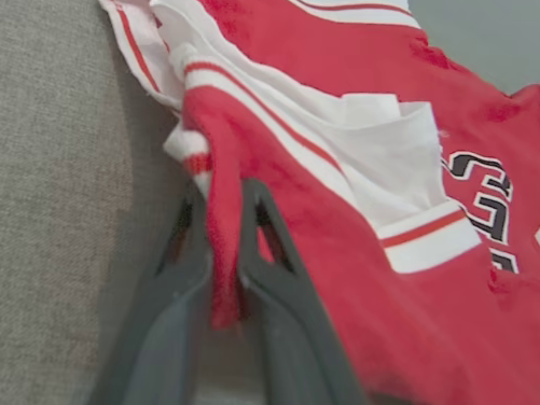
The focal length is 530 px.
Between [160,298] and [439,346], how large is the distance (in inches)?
3.88

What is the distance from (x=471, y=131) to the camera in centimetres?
28.1

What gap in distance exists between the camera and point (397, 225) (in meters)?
0.189

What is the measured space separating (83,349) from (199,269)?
0.243 feet

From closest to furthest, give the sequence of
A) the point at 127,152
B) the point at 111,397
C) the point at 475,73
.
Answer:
the point at 111,397, the point at 127,152, the point at 475,73

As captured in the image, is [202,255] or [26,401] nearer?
[202,255]

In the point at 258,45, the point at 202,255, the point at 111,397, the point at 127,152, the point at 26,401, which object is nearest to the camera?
the point at 111,397

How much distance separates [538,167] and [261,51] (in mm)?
171

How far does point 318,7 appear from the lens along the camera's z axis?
27.8 centimetres

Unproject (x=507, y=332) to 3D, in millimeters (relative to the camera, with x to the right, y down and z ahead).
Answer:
(88, 48, 205)

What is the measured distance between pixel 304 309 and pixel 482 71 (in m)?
0.343

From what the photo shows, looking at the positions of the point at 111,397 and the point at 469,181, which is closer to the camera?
the point at 111,397

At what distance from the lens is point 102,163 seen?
0.554 feet

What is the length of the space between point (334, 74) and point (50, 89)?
0.440ft

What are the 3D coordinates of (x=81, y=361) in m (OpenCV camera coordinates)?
(-0.048, 0.041, 0.137)

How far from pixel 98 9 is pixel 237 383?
15.5cm

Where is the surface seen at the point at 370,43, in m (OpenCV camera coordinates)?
(0.054, -0.086, 0.283)

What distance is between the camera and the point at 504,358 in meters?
0.195

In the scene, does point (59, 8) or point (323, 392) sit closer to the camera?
point (323, 392)

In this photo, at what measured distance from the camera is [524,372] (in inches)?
7.80

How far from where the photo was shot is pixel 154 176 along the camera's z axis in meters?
0.177

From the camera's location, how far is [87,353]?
138 millimetres

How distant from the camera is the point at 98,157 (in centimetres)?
16.9
